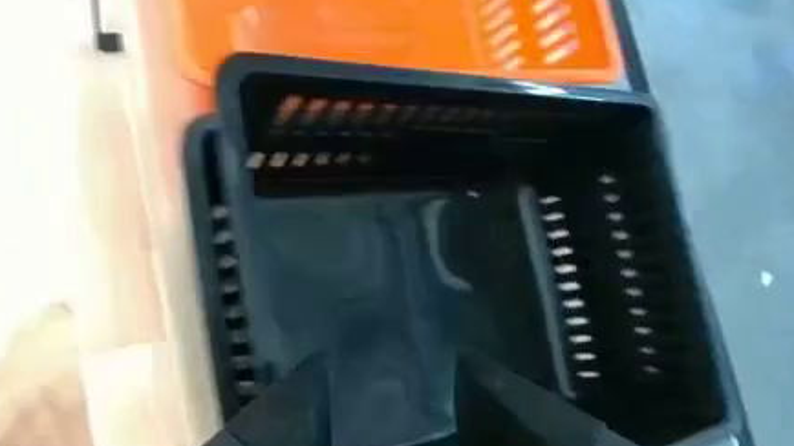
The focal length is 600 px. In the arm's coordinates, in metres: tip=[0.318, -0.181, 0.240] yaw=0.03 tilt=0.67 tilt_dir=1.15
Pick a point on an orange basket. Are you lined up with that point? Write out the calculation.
Orange basket: pixel (507, 19)
Where the gripper would land, going straight down: (217, 421)
Offset right in the picture ≈ 0.088 m
Offset up in the picture ≈ 0.161 m
Picture right, in the arm's axes = (cos(yaw), sin(yaw)) = (cos(0.03), sin(0.03)) = (1.000, 0.030)
Picture up, in the arm's axes = (-sin(yaw), cos(yaw)) = (-0.030, 1.000)
Move = offset right × picture right + offset up × picture up = 0.088 × (1.000, 0.030) + 0.161 × (-0.030, 1.000) = (0.083, 0.164) m
New position = tip + move = (0.318, -0.181) + (0.083, 0.164) = (0.401, -0.017) m
Distance to move = √(0.083² + 0.164²) = 0.184 m
Lined up (within 0.02 m)? 0.184 ≥ 0.02, so no
